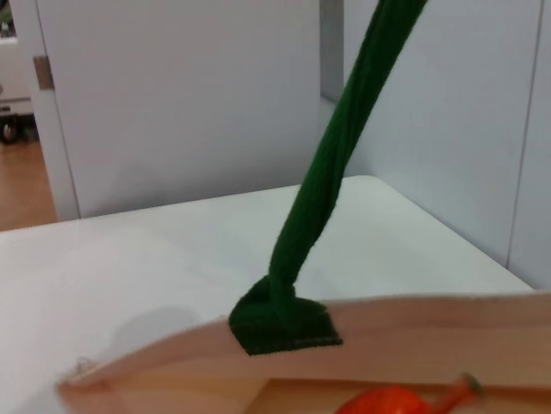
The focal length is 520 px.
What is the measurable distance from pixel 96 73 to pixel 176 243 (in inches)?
9.85

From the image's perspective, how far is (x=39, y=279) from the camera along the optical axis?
0.57 meters

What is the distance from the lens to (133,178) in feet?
2.46

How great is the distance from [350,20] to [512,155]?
370 millimetres

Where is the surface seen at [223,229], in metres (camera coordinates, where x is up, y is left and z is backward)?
(-0.027, 0.073, -0.658)

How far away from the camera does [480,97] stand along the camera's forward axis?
1.781 feet

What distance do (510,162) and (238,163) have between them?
41.4 cm

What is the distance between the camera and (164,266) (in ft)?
1.91

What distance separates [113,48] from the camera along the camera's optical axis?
2.229ft

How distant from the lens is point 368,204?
70.7cm

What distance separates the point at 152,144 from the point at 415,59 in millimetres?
372

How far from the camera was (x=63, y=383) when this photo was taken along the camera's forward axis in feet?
1.38

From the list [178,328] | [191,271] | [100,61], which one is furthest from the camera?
[100,61]

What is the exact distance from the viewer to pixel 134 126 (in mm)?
724

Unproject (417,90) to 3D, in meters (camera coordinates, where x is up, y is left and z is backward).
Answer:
(0.147, -0.170, -0.651)

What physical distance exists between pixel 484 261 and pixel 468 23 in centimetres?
24.9

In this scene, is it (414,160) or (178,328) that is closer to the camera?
(178,328)

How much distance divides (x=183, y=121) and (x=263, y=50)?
15.6 cm

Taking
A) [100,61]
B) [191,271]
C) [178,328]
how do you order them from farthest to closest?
[100,61], [191,271], [178,328]

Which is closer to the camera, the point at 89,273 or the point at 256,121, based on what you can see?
the point at 89,273

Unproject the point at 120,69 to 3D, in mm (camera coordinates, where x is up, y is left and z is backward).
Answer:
(183, 211, -691)

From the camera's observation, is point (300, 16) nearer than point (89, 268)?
No

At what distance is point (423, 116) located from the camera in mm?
649
